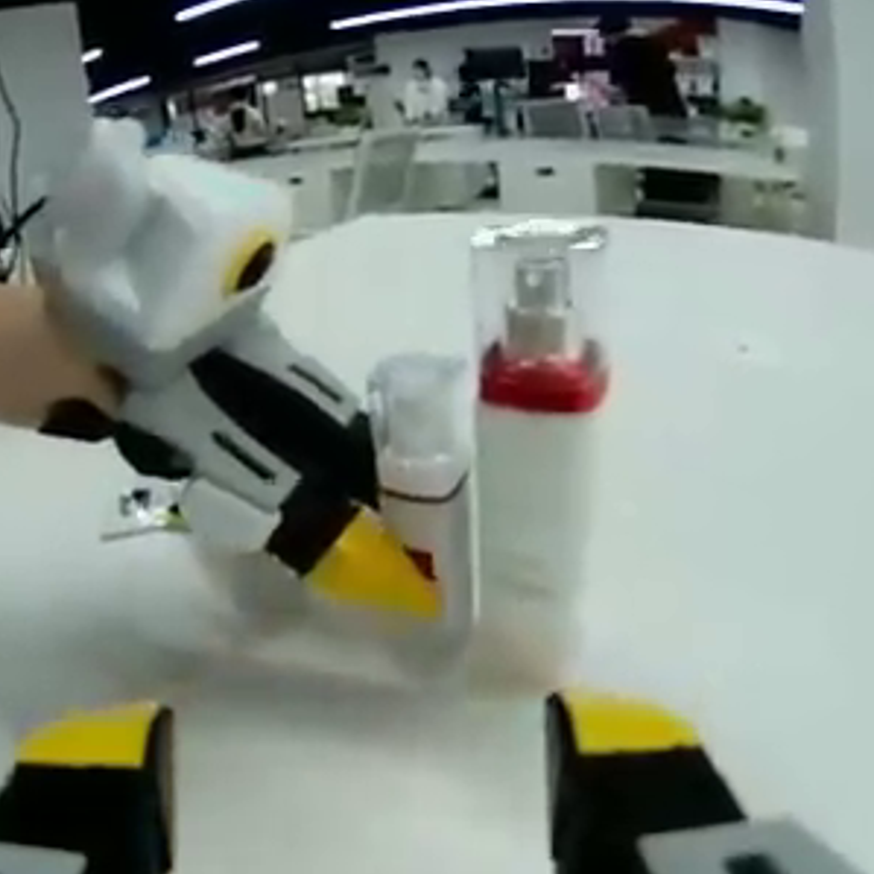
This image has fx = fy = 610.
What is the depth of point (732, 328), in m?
0.496
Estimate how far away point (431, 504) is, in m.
0.201
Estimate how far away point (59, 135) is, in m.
3.904
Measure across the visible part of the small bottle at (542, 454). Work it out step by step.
Actual size ≈ 3.6 cm
Edges: (477, 454), (594, 454)
Size in the image = 594 − 477 = 117 px
